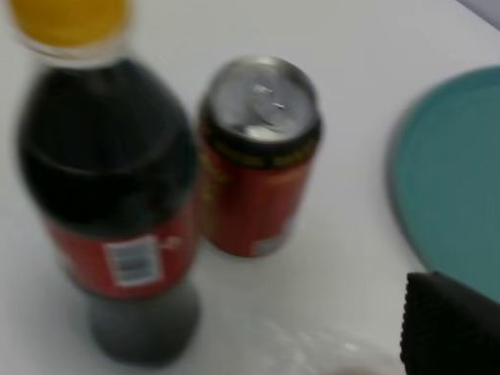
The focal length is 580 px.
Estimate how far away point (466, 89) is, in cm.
38.8
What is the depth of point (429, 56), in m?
0.41
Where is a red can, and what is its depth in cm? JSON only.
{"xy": [258, 156], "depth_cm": 24.3}
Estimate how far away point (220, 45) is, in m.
0.40
